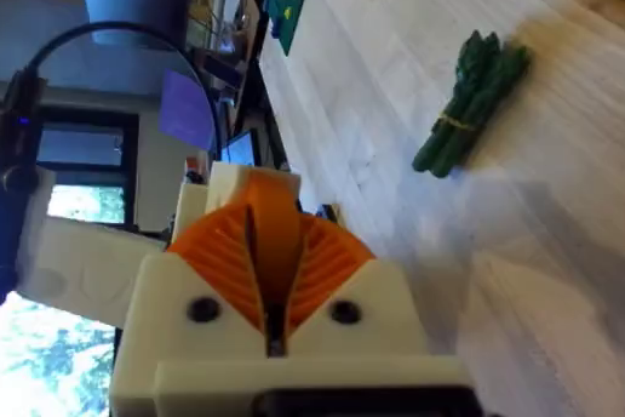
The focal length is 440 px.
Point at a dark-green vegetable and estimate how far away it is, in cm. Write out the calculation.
Position in the image: (470, 101)
Edge pixels: (442, 177), (501, 44)
Span in the image = √((501 − 442)² + (177 − 44)²) = 145 px
Actual span ≈ 9.0 cm
Distance = focal length × actual span / span in the image = 440 × 9.0 / 145 = 27.3 cm
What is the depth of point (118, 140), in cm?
329.7
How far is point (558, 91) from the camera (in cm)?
23.5
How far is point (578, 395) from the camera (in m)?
0.217
